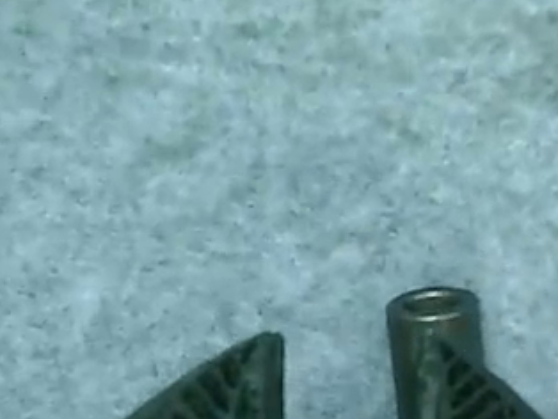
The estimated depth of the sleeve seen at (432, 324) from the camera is 14 cm.
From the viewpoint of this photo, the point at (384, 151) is 15 cm away.
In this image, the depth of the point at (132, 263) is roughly 17 cm.
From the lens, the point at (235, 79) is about 15 cm away.
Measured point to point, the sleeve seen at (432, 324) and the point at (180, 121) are 6 cm apart.
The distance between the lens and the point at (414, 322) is 14 cm.
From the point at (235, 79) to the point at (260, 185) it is 2 cm.
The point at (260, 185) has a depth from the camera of 16 cm.
